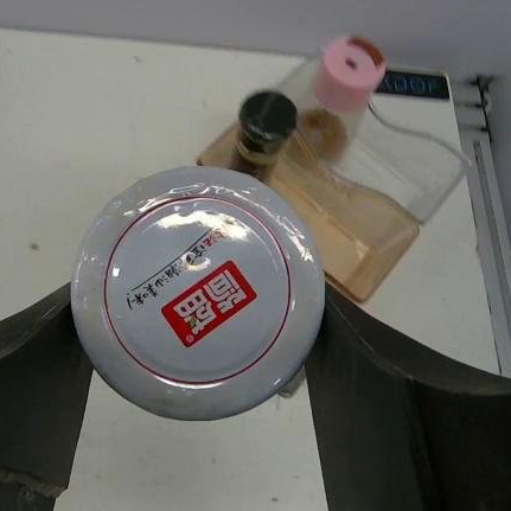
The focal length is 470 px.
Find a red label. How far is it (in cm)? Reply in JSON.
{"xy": [210, 302], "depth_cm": 10.9}
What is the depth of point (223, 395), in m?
0.108
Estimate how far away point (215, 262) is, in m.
0.111
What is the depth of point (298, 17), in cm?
43.0
